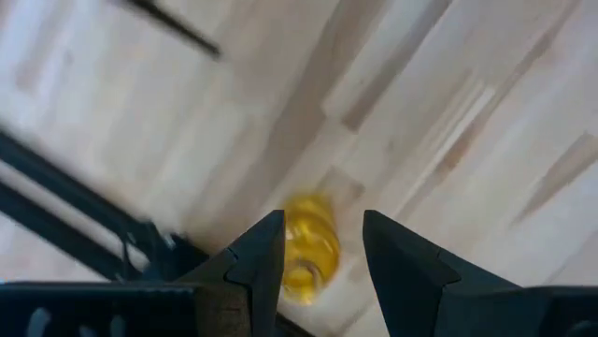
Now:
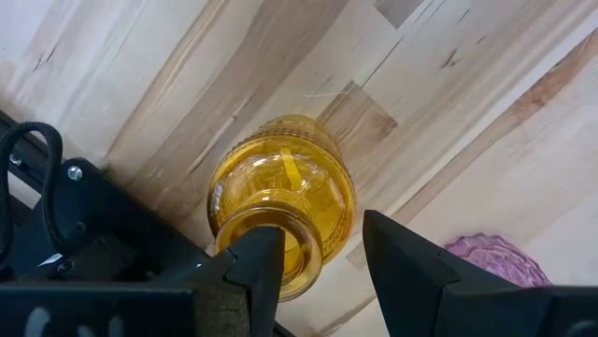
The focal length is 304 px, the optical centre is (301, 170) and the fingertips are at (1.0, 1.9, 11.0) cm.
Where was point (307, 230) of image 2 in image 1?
[313, 265]
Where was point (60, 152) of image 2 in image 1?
[155, 229]
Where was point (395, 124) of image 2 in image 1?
[364, 189]
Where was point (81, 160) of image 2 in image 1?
[171, 232]
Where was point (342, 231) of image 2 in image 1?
[333, 267]
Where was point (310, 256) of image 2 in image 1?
[316, 279]
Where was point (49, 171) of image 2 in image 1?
[154, 243]
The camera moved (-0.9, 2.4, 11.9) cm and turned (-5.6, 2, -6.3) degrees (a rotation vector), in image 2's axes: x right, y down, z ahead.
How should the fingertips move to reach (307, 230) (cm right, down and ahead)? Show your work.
In image 1: (313, 265)
Lens distortion: small, but the parallax is too slight for a reliable depth
Depth by eye: about 9.8 cm
Right of the camera = (x - centre x) * depth / focal length = (307 - 301) * 9.8 / 304 = 0.2 cm
Down from the camera = (y - centre y) * depth / focal length = (230 - 170) * 9.8 / 304 = 1.9 cm
From the fingertips = (right, down, depth) - fingertips = (0.2, 1.9, 9.8) - (1.0, 1.9, 11.0) = (-0.8, 0.0, -1.2) cm
If I closed now, would that point be between the fingertips? yes
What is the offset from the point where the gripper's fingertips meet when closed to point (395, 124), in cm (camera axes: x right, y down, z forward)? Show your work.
In image 1: (364, 189)
Lens distortion: small
Corrected for the turn = (364, 189) rotated by (5.6, -2, 6.3) degrees = (352, 165)
Disparity in x = 352 - 395 = -43 px
Pixels from centre = 352 - 301 = 51 px
Depth = (focal length * move right - pixels from centre * move ahead) / disparity = (304 * (-0.9) - 51 * 11.9) / (-43) = (-273.6 - 606.9) / (-43) = -880.5 / (-43) = 20.5 cm
Right of the camera = (x - centre x) * depth / focal length = (395 - 301) * 20.5 / 304 = 6.3 cm
Down from the camera = (y - centre y) * depth / focal length = (124 - 170) * 20.5 / 304 = -3.1 cm
From the fingertips = (right, down, depth) - fingertips = (6.3, -3.1, 20.5) - (1.0, 1.9, 11.0) = (5.3, -5.0, 9.5) cm
If I closed now, would that point be between the fingertips? no
